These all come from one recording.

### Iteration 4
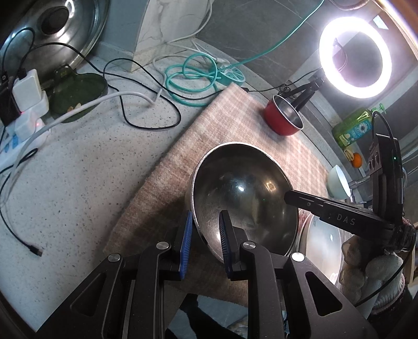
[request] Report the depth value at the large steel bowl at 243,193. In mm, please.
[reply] about 207mm
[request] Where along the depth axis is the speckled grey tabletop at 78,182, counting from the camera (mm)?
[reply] about 174mm
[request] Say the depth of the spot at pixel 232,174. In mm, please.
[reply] about 204mm

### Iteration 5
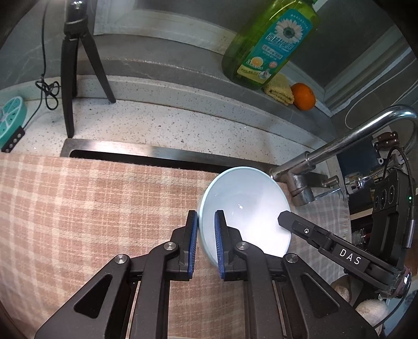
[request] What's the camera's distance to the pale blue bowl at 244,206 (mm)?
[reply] about 173mm
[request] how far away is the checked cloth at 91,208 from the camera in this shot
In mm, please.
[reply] about 152mm

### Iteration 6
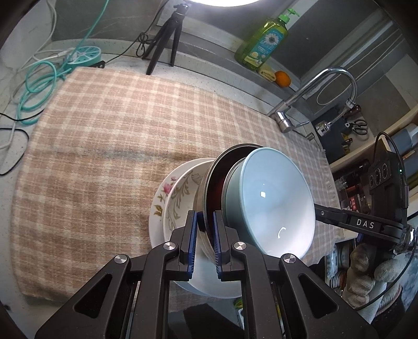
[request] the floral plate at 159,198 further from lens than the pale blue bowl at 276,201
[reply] yes
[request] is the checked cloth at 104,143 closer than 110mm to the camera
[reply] no
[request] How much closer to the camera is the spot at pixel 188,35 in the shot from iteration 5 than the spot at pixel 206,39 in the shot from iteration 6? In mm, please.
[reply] 178mm
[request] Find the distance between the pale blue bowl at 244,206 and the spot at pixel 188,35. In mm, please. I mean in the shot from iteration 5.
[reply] about 345mm
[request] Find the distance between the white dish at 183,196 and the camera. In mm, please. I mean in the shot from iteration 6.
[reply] about 191mm
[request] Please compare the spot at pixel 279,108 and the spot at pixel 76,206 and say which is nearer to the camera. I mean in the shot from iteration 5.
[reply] the spot at pixel 76,206
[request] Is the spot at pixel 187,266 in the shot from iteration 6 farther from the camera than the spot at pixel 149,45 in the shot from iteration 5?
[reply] no
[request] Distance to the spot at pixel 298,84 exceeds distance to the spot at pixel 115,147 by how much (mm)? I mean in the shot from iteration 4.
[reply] about 282mm
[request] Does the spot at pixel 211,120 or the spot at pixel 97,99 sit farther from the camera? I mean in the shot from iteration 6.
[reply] the spot at pixel 211,120
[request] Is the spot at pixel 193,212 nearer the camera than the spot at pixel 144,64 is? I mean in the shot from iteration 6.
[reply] yes
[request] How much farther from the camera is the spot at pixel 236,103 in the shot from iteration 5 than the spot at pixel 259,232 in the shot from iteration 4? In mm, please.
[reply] 105mm
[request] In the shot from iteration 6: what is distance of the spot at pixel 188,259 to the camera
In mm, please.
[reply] about 72mm
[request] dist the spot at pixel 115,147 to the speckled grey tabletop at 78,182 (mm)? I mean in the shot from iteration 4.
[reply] about 79mm
